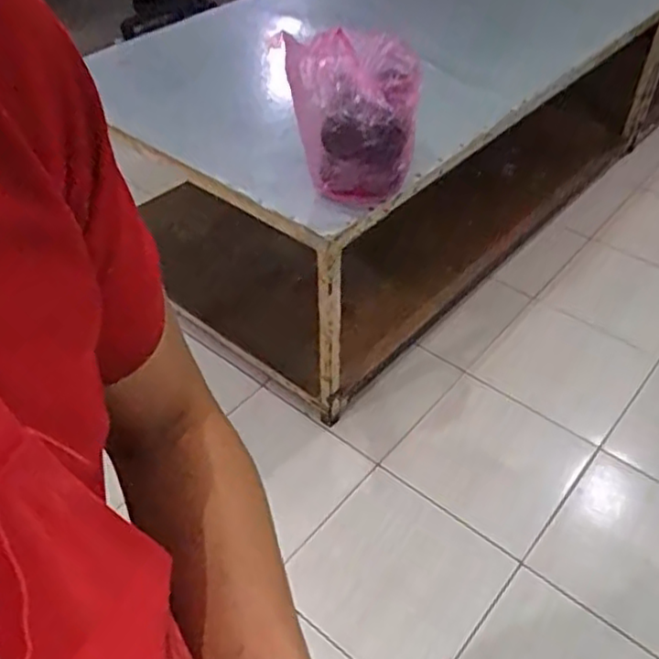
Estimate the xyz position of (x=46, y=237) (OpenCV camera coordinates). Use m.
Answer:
(-0.108, -0.035, 0.258)

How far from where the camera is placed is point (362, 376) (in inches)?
80.38

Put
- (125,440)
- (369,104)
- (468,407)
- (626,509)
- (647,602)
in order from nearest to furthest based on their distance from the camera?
(125,440), (369,104), (647,602), (626,509), (468,407)

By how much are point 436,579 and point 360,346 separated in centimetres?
74.5

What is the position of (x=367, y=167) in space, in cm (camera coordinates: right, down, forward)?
(7.8, -33.1, 138.7)

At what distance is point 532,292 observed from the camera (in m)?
2.338

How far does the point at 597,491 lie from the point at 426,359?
0.578 meters

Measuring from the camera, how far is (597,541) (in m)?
1.582

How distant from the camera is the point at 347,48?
4.683 feet

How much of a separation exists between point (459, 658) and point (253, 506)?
1180 mm

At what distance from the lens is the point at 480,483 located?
1678mm

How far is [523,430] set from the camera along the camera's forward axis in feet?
6.008

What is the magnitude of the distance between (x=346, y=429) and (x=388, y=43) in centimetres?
94.3

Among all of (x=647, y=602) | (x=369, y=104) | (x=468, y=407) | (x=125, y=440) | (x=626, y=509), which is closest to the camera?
(x=125, y=440)

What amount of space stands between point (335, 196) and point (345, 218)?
57 mm

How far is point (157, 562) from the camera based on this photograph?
1.093 ft

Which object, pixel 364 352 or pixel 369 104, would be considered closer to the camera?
pixel 369 104

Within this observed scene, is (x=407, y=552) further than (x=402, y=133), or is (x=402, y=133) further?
(x=407, y=552)

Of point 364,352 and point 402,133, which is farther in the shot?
point 364,352

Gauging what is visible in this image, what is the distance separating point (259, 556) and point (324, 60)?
115.9 centimetres

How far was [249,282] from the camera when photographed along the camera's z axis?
1750 millimetres

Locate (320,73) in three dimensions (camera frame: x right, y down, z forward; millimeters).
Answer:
(-17, -512, 1355)

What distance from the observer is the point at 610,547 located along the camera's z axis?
1570mm
